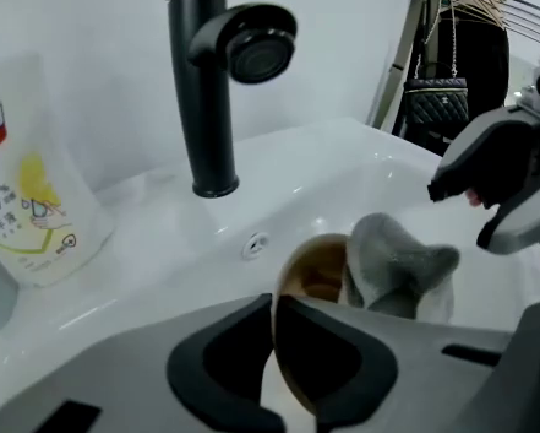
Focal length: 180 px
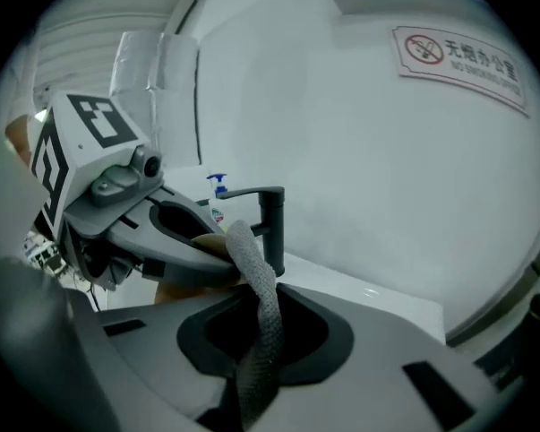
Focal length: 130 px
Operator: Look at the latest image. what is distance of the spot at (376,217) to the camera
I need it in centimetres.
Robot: about 19.8 cm
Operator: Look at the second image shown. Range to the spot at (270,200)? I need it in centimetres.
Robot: about 20.6 cm
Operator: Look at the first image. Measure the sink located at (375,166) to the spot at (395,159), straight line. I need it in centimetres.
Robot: about 4.6 cm
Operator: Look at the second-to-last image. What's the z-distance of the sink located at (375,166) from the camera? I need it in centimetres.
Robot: about 25.4 cm
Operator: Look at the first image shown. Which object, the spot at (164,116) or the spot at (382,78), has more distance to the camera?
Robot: the spot at (382,78)
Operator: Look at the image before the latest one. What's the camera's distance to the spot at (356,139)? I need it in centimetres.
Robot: about 28.8 cm
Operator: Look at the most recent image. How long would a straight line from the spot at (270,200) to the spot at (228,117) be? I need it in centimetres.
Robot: about 34.3 cm
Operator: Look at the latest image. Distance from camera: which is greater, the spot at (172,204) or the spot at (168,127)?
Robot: the spot at (168,127)
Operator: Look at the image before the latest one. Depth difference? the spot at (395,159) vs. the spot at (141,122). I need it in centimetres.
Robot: about 8.9 cm
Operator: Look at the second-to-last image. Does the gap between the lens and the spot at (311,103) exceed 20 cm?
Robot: yep
